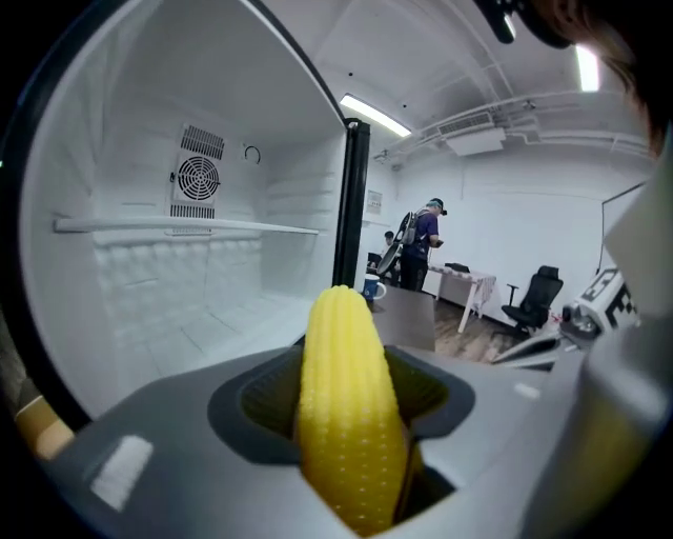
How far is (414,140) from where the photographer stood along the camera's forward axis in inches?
99.71

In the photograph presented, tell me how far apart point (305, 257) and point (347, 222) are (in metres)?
0.123

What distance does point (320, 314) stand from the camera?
115mm

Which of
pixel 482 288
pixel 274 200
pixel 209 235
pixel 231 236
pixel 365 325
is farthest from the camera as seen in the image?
pixel 482 288

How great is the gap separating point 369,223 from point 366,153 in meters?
3.689

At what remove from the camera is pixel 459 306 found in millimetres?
2562

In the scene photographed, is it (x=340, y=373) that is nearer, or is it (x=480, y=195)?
(x=340, y=373)

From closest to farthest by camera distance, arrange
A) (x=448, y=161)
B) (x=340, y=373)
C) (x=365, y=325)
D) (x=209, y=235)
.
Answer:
1. (x=340, y=373)
2. (x=365, y=325)
3. (x=209, y=235)
4. (x=448, y=161)

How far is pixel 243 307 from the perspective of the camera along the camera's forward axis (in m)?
0.310

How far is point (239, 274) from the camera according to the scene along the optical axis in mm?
350

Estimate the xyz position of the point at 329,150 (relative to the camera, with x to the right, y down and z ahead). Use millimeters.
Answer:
(-20, -261, 299)

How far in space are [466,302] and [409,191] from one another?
2926mm

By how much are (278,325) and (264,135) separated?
413 mm

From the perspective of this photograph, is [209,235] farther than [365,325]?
Yes

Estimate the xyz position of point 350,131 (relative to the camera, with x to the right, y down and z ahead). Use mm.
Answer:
(27, -312, 292)

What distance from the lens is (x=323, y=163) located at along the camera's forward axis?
0.309m

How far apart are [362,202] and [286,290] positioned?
0.912ft

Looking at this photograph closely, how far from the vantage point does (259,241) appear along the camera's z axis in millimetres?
392

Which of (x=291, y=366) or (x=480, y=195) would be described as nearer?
(x=291, y=366)

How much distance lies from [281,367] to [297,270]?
0.989 feet

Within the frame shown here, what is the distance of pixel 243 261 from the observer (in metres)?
0.357

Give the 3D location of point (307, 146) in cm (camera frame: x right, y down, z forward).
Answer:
(-7.3, -28.6, 31.3)

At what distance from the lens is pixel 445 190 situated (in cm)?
285.0
